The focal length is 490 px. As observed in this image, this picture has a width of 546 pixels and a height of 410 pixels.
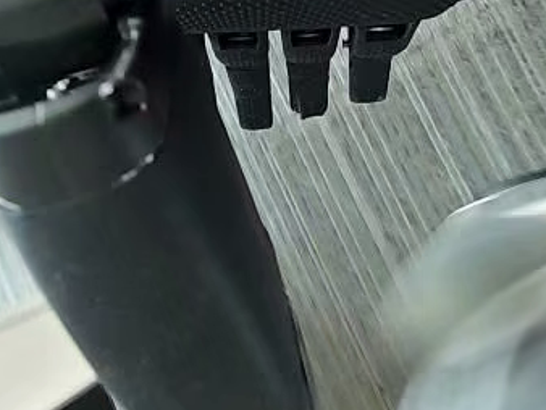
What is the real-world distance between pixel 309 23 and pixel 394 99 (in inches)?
22.47

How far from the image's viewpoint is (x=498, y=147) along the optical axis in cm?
57.5

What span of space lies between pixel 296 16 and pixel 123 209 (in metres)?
0.036

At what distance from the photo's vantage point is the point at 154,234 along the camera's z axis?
0.221 ft

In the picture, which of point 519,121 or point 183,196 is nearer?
point 183,196

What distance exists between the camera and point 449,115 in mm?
589

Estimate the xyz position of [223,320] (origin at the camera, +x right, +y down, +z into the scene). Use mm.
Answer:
(-8, 18, 79)

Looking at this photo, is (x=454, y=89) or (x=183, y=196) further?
(x=454, y=89)

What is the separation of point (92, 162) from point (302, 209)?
0.625 meters

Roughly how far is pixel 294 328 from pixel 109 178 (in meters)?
0.051

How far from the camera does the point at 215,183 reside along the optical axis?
0.235 ft

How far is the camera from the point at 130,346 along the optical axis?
78mm

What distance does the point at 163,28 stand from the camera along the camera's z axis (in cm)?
6.2

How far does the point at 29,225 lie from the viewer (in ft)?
0.209

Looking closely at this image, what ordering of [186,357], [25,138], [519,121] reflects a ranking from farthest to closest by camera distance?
[519,121] > [186,357] > [25,138]

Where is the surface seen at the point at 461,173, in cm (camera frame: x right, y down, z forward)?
(22.7, -4.0, 59.5)

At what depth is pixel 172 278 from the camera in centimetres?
7.2

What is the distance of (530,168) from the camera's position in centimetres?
56.1

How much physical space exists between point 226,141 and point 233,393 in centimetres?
4.5

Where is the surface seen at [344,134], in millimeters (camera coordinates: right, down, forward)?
(96, -95, 644)

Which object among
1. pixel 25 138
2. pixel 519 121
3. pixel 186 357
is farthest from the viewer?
pixel 519 121

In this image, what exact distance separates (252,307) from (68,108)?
4.4cm

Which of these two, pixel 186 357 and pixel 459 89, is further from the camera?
pixel 459 89
